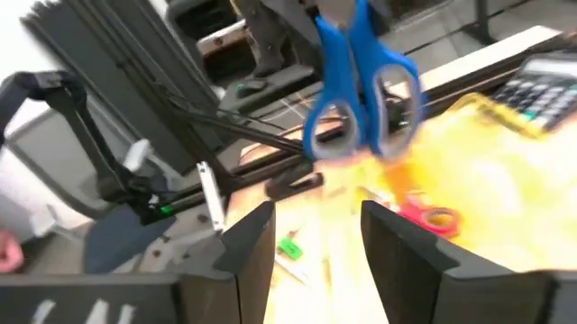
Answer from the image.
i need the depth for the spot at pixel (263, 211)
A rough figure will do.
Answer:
About 4 in from the camera.
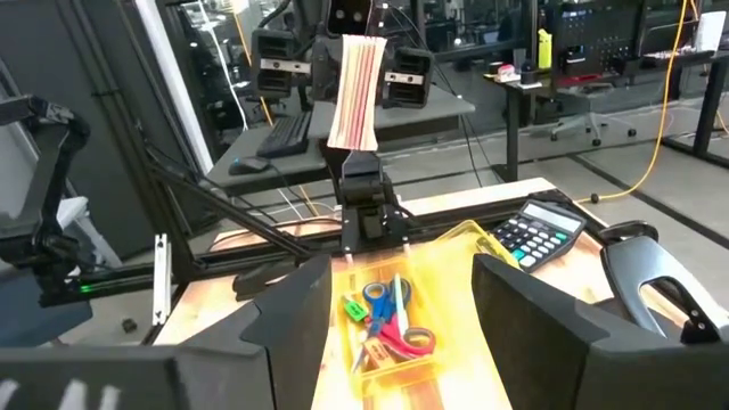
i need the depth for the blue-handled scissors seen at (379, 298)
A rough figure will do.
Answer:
About 21 in from the camera.
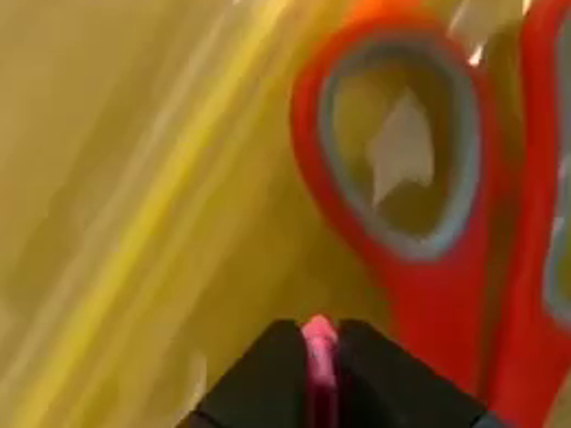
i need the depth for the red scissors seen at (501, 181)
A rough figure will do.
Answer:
About 6 in from the camera.
